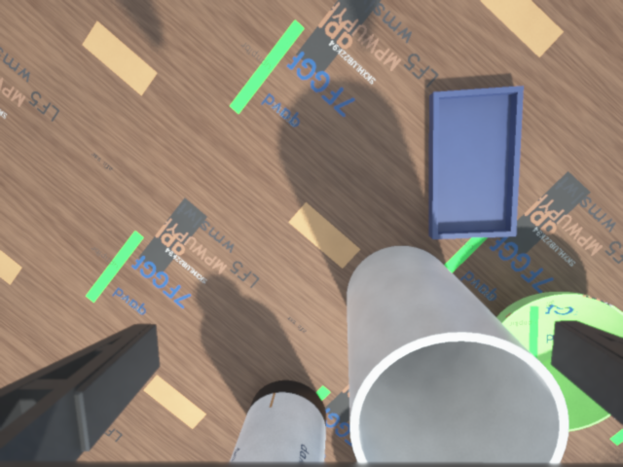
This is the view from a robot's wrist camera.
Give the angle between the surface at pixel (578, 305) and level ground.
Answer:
57 degrees
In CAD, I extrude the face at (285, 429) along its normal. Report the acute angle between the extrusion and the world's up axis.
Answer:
90 degrees
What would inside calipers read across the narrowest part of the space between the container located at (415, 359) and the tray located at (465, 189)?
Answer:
1.0 cm
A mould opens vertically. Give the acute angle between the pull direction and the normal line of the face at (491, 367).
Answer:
90 degrees
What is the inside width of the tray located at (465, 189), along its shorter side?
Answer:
4.3 cm
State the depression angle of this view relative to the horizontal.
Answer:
78 degrees
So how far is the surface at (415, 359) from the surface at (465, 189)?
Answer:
11.0 cm
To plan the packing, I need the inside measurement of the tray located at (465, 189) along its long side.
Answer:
8.0 cm
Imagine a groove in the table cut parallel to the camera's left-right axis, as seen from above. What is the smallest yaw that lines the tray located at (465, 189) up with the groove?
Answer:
87 degrees
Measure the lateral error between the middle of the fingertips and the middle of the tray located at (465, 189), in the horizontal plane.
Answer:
8.8 cm
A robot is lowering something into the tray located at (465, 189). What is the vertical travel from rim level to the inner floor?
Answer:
0.8 cm
